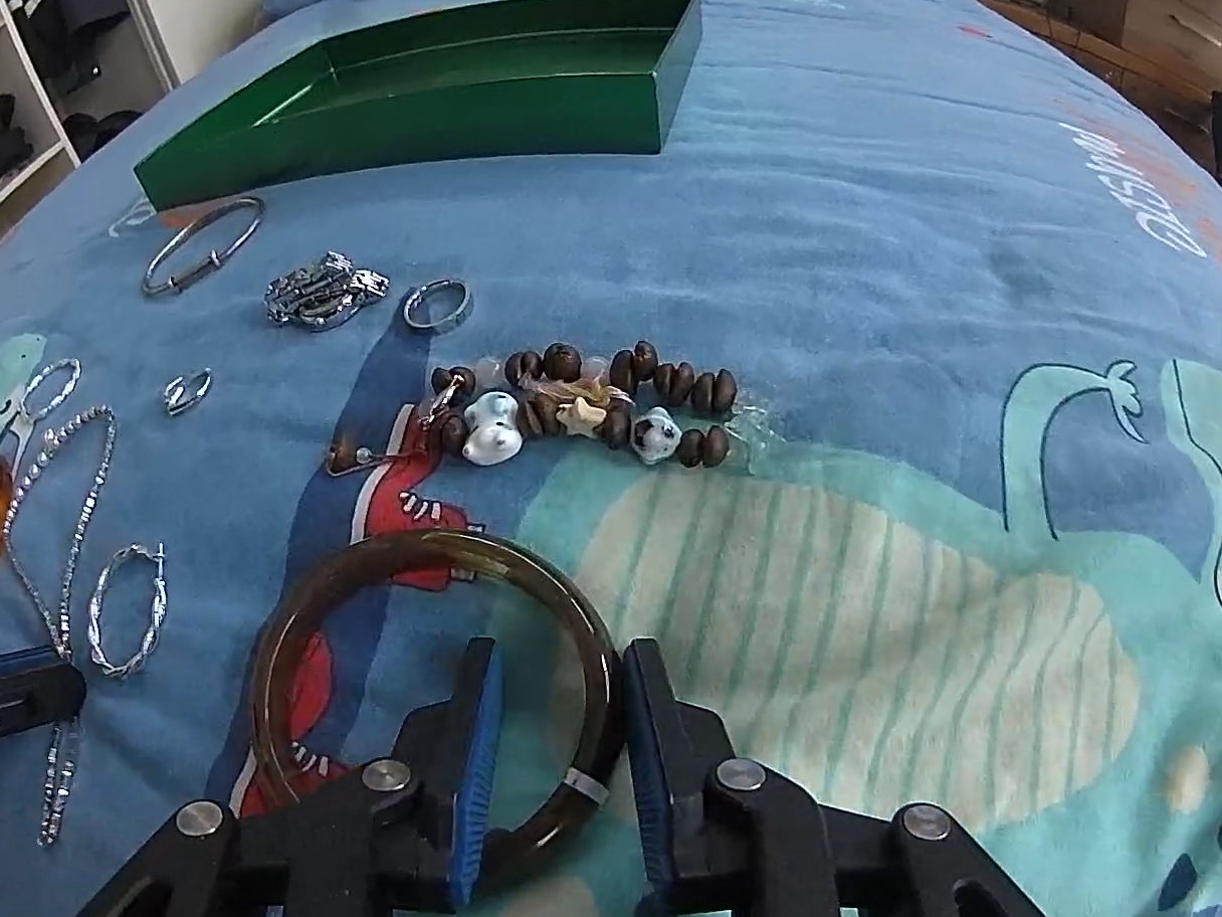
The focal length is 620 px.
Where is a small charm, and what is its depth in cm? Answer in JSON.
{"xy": [494, 438], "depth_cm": 13.5}
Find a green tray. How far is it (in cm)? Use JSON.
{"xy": [511, 88], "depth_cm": 20.0}
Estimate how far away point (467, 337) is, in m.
0.165
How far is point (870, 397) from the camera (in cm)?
13.4
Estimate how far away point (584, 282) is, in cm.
17.0
